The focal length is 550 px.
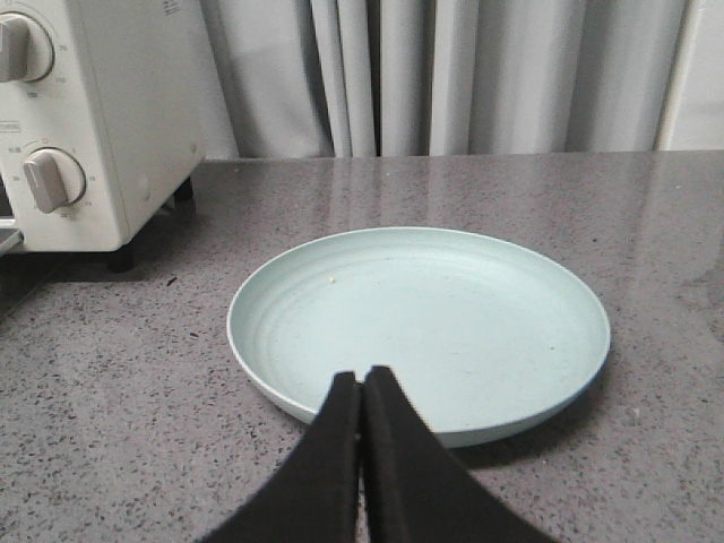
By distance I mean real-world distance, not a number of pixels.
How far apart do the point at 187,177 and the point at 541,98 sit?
0.402 metres

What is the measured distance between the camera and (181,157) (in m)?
0.468

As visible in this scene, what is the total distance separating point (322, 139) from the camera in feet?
2.201

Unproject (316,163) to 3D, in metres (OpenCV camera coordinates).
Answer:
(-0.057, -0.109, 0.631)

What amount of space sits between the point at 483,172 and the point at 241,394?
402 mm

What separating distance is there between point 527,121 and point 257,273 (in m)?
0.439

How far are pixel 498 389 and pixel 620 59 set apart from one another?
0.497 metres

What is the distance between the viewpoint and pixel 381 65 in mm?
623

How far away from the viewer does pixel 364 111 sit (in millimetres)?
634

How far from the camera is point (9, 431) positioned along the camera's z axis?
0.258 m

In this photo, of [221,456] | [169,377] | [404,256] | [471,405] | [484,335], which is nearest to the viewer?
[221,456]

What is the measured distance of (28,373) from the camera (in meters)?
0.296

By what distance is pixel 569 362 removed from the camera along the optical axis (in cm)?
28.5

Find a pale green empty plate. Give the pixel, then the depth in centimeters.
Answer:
(420,322), 32.6 centimeters

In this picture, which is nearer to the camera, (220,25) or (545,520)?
(545,520)

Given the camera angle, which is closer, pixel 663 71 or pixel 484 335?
pixel 484 335

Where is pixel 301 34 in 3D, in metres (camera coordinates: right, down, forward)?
(-0.071, -0.247, 0.611)

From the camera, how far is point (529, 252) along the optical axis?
0.355 m
